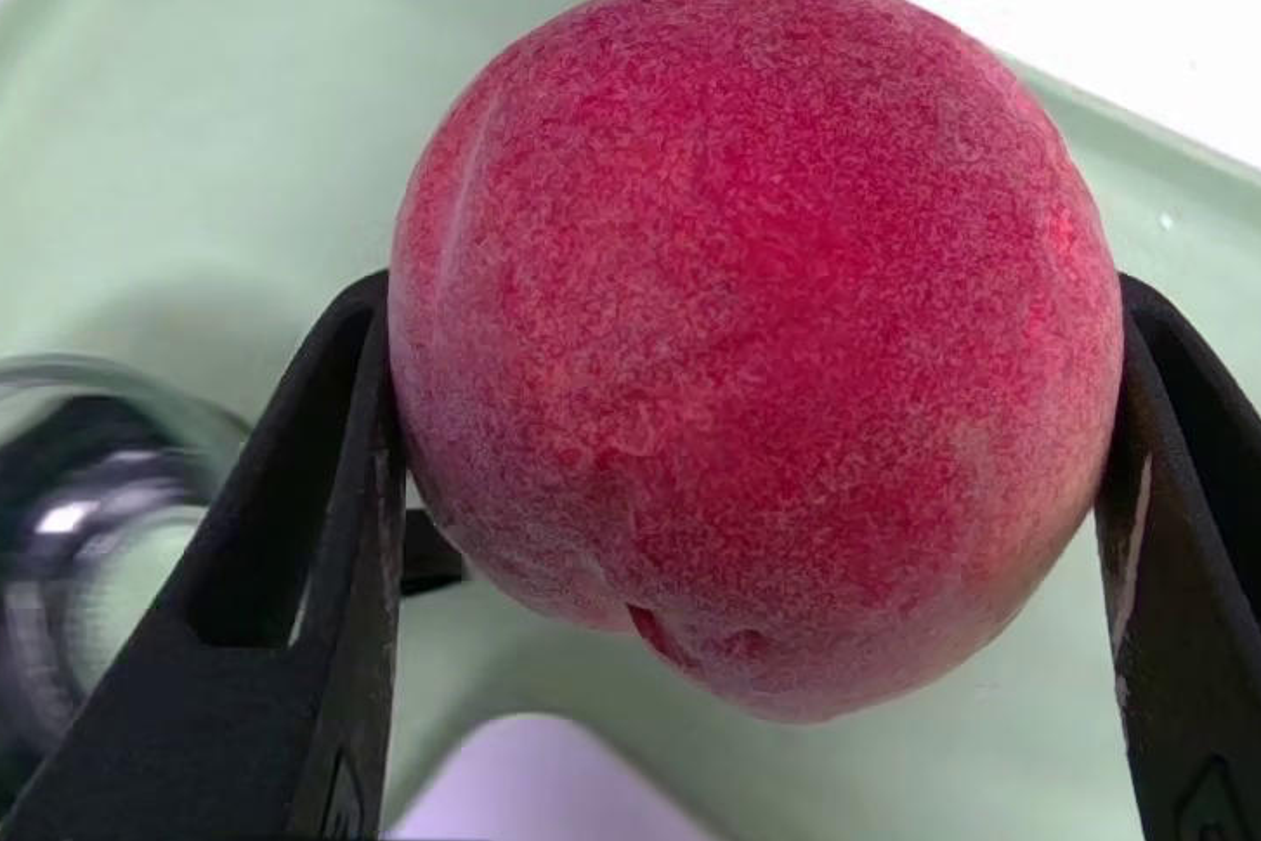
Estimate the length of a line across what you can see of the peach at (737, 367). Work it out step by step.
Real size ≈ 6.2 cm
Endpoints: (613, 630), (909, 4)
Size in the image = √((909 − 613)² + (630 − 4)²) = 692 px
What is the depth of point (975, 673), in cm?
19.4
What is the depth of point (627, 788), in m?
0.169
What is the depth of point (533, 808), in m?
0.170
